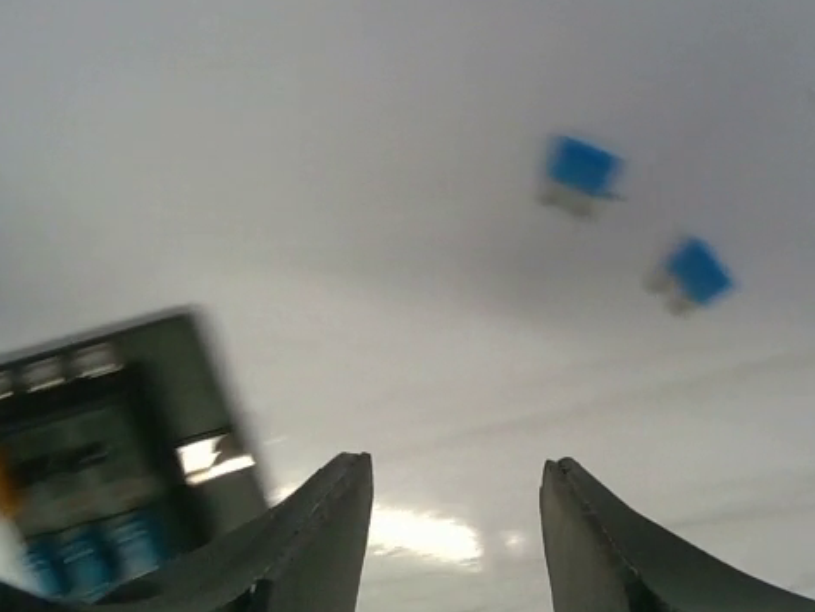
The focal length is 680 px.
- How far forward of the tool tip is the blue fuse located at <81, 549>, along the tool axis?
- 7 millimeters
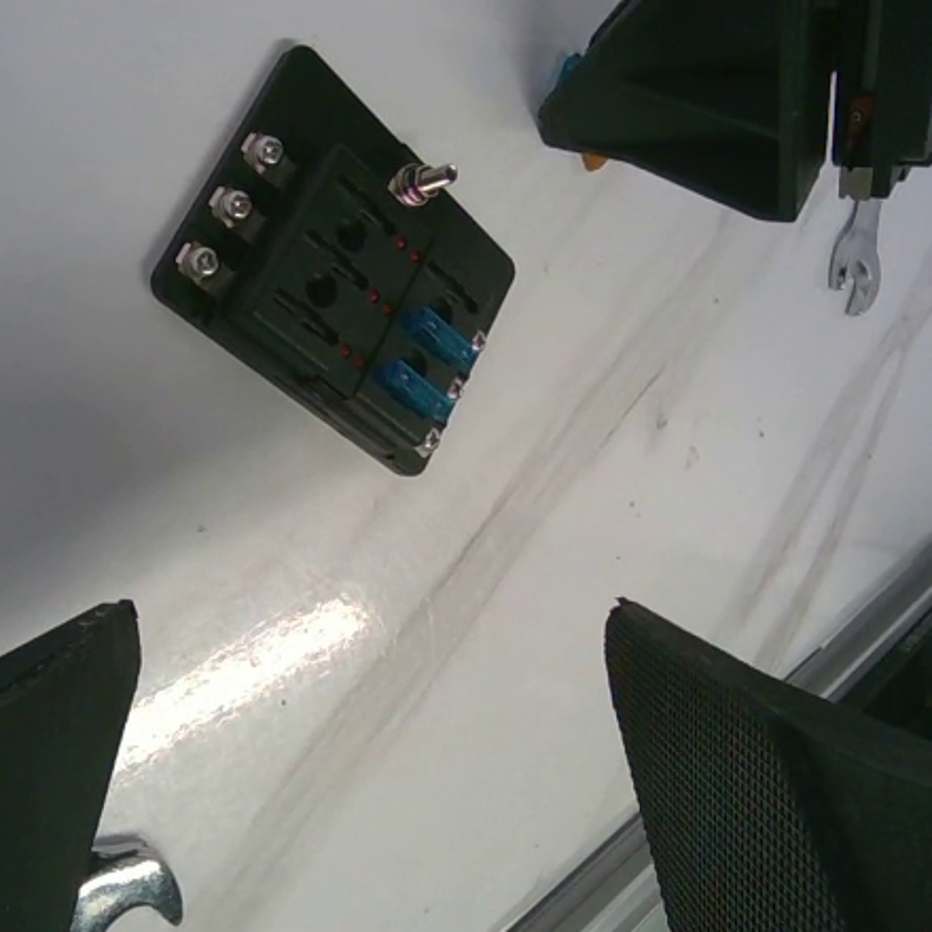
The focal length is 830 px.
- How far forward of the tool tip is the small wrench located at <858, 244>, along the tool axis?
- 232 millimeters
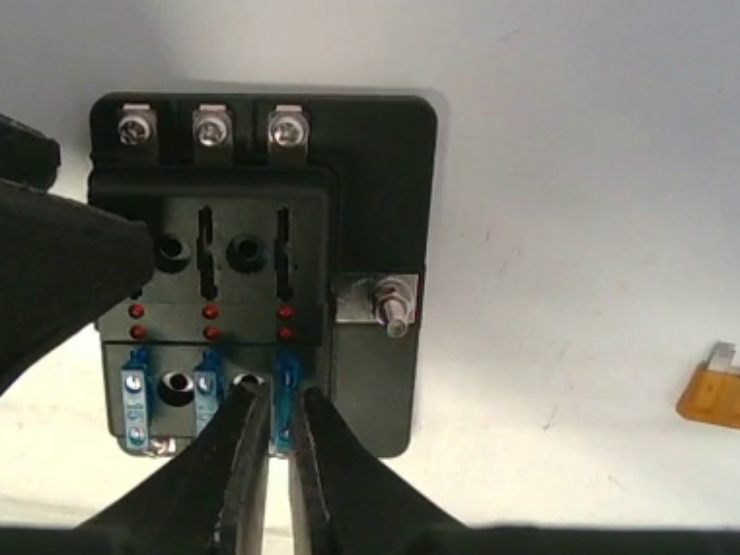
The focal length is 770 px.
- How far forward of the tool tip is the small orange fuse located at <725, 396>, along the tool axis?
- 19 millimeters
